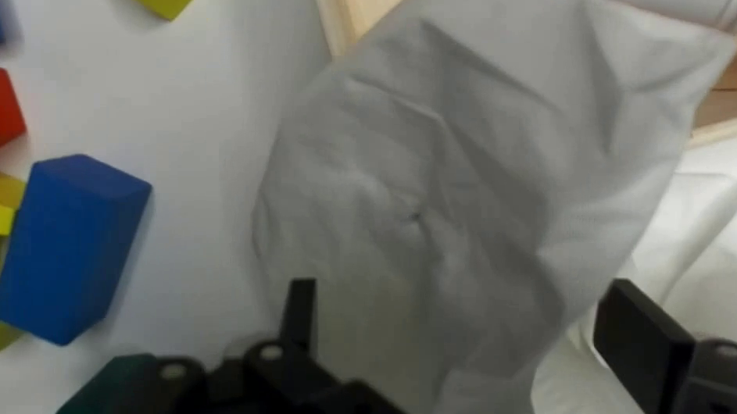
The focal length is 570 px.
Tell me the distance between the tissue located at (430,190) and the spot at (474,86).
~3cm
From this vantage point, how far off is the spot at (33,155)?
~22cm
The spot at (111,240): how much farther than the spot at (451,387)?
~8cm
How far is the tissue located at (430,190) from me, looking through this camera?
~14cm
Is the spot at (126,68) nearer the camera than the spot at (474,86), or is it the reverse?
the spot at (474,86)
